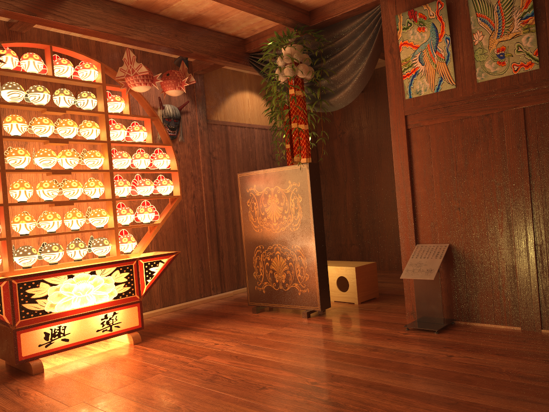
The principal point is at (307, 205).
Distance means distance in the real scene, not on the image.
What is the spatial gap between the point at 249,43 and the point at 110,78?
1.31m

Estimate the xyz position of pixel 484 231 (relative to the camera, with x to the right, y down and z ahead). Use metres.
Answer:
(1.18, 0.17, 3.17)

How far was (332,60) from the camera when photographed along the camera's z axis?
12.8ft

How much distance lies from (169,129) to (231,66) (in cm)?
89

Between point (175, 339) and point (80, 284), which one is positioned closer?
point (80, 284)

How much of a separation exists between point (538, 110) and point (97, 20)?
3064mm

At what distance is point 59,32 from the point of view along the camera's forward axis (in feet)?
13.1

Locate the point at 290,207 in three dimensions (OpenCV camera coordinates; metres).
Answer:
(-0.14, 0.02, 3.94)

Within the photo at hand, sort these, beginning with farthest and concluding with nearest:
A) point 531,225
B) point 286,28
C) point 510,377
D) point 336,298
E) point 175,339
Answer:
point 336,298
point 286,28
point 175,339
point 531,225
point 510,377

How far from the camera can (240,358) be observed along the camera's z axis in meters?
2.94

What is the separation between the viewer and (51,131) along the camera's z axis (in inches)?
130

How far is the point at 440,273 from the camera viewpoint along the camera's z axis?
3381 mm

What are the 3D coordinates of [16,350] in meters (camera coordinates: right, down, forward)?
(-1.81, 0.89, 2.94)

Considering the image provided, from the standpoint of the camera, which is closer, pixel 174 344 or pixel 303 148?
pixel 174 344

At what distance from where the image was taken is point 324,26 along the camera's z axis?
4.02 metres

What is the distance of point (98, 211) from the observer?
11.6 feet

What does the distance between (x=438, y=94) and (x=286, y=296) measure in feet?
6.62

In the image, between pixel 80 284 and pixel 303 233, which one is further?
pixel 303 233

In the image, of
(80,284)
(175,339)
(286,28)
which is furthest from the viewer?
(286,28)

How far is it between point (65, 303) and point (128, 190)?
0.97m

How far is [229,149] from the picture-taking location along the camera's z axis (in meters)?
5.35

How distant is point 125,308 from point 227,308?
115cm

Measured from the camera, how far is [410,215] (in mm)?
3480
